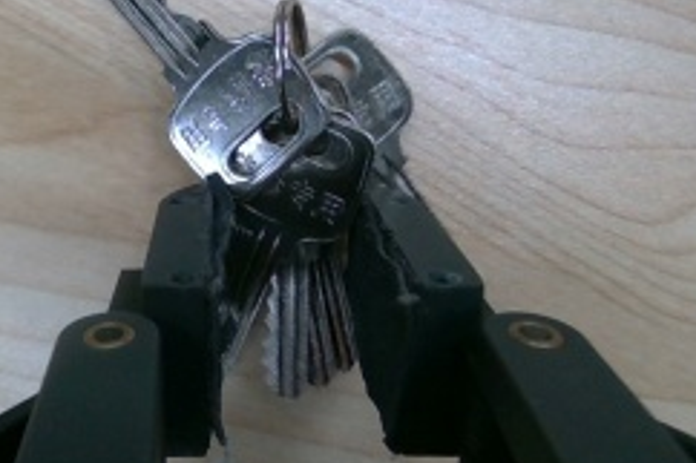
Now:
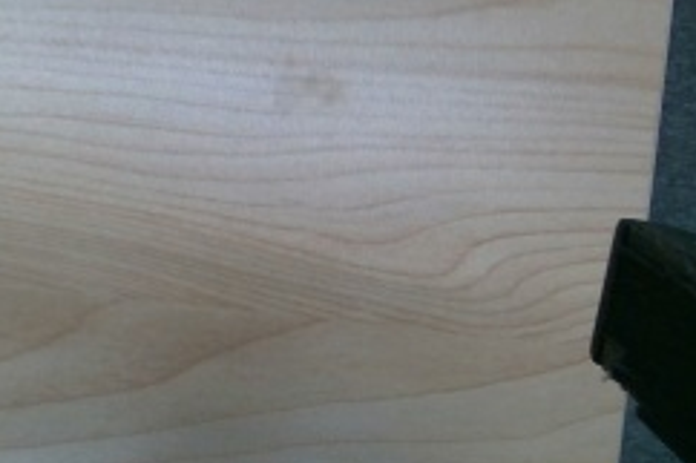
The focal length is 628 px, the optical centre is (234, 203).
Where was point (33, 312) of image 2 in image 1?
[31, 87]
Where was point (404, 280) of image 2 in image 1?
[584, 213]
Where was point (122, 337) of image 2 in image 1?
[148, 165]
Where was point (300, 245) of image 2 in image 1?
[452, 113]
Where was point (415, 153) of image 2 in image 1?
[679, 26]
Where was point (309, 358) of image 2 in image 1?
hidden
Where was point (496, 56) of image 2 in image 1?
out of view
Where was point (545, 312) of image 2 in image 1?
out of view
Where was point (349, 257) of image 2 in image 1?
[517, 153]
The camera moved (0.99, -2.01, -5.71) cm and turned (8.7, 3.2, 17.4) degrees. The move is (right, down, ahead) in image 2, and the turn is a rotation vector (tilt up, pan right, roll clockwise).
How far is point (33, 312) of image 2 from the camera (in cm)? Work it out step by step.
In image 1: (31, 87)
Lens distortion: small
Corrected for the turn = (31, 87) rotated by (-8.7, -3.2, -17.4) degrees = (-18, 253)
Shift in y = 253 - 312 = -59 px
Pixels from centre = 253 - 203 = 50 px
Depth = (focal length · move down - pixels from centre · move ahead) / shift = (628 · (-2.01) - 50 · (-5.71)) / (-59) = (-1262.28 - (-285.5)) / (-59) = -976.78 / (-59) = 16.6 cm
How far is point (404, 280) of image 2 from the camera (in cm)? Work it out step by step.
In image 1: (584, 213)
Lens distortion: small
Corrected for the turn = (584, 213) rotated by (-8.7, -3.2, -17.4) degrees = (542, 208)
Shift in x = 542 - 404 = 138 px
Pixels from centre = 542 - 234 = 308 px
Depth = (focal length · move right - pixels from centre · move ahead) / shift = (628 · 0.99 - 308 · (-5.71)) / 138 = (621.72 - (-1758.68)) / 138 = 2380.4 / 138 = 17.2 cm
